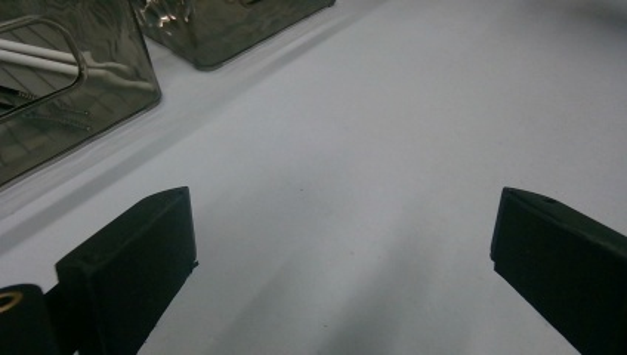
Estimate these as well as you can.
Of point (447,105) and point (290,306), the one nearer the lens is point (290,306).
Comparing point (33,27) and point (558,215), the more distant object is point (33,27).
Measured from the camera, point (503,157) is 0.188 m away.
From the camera's viewpoint, the farther of point (24,31) and point (337,89) is point (337,89).
